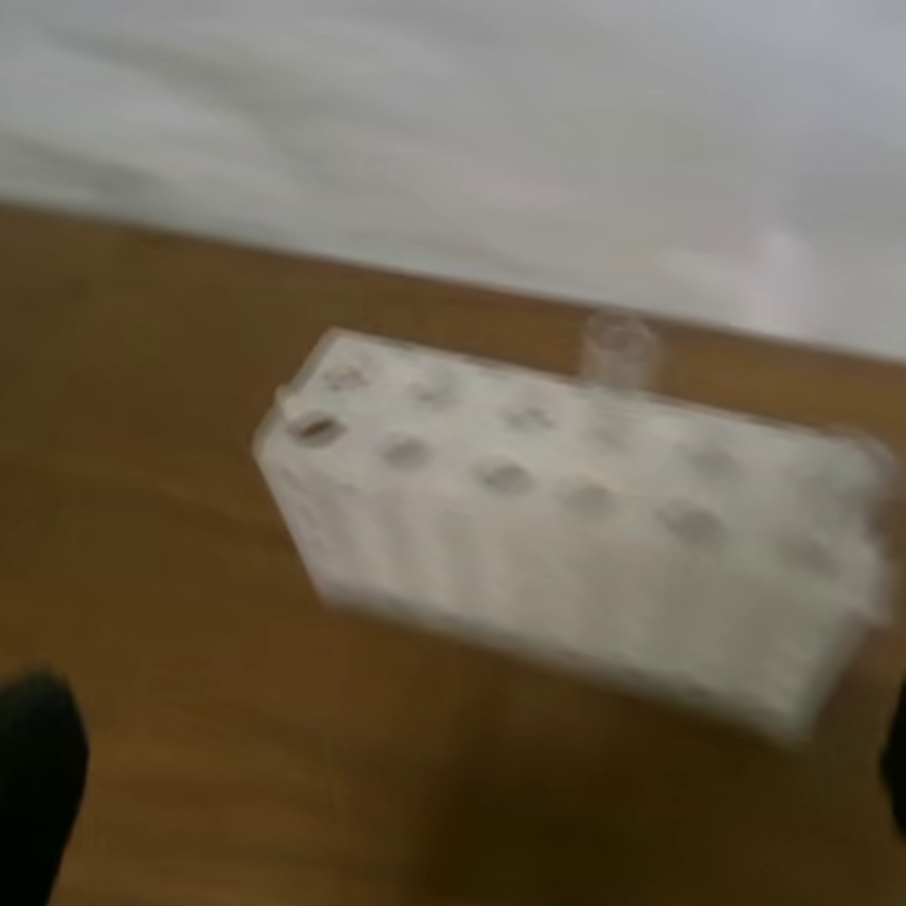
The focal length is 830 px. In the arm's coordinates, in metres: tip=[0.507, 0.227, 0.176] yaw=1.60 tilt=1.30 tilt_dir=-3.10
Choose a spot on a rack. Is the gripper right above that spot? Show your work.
Rack: pixel (566, 548)
Where the gripper would land: below the image
Error right in the image ~ 0.009 m
Error up in the image ~ 0.105 m
Image right, in the arm's axes = (cos(yaw), sin(yaw)) = (cos(1.60), sin(1.60)) = (-0.029, 1.000)
Image up, in the arm's axes = (-sin(yaw), cos(yaw)) = (-1.000, -0.029)
Move = error right * image right + error up * image up = 0.009 * (-0.029, 1.000) + 0.105 * (-1.000, -0.029) = (-0.105, 0.006) m
Target = tip + move = (0.507, 0.227) + (-0.105, 0.006) = (0.402, 0.233) m
Length of the move = sqrt((-0.105)**2 + 0.006**2) = 0.105 m
Lined up (within 0.02 m)? 0.105 >= 0.02, so no
